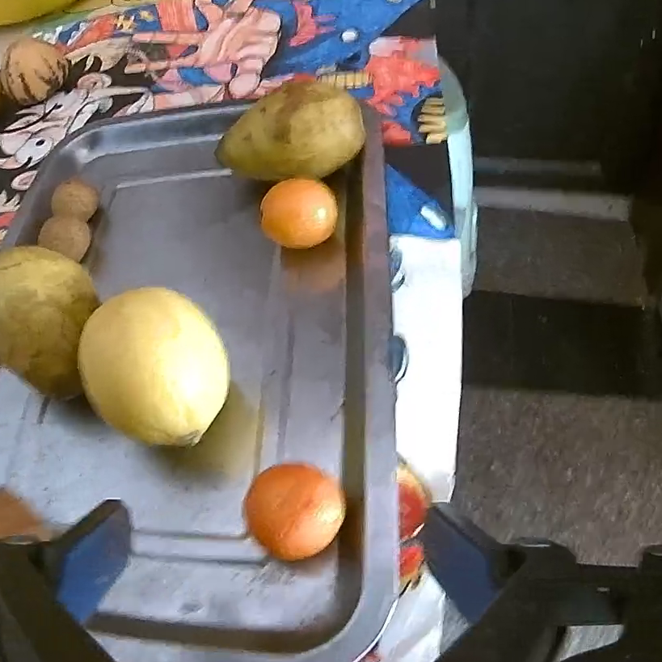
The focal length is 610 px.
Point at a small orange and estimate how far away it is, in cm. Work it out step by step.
Location: (298, 210)
Edges: (261, 213), (337, 213)
Size in pixels = 337 - 261 = 76 px
Actual size ≈ 3.4 cm
Distance from the camera = focal length × actual size / size in pixels = 610 × 3.4 / 76 = 27.3 cm
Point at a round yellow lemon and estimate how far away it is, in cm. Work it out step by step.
Location: (154, 363)
Edges: (153, 288), (153, 444)
Size in pixels = 444 - 288 = 156 px
Actual size ≈ 5.6 cm
Distance from the camera = focal length × actual size / size in pixels = 610 × 5.6 / 156 = 21.9 cm
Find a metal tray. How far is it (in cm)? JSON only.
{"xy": [199, 600], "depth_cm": 20.3}
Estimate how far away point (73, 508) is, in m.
0.23
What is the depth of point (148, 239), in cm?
30.1
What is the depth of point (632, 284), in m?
0.97
